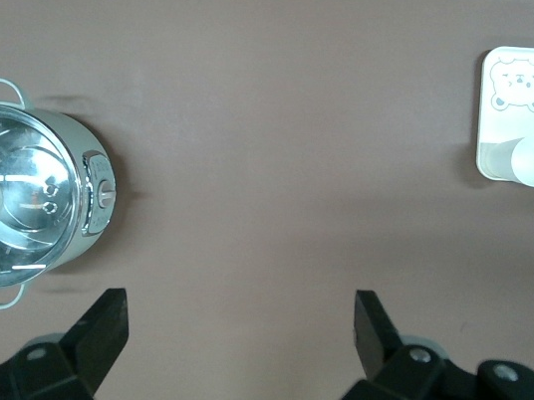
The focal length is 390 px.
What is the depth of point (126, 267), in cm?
64.1
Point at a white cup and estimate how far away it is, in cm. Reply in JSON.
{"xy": [531, 160], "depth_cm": 55.7}
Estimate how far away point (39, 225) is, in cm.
55.3
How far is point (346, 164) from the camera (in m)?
0.642
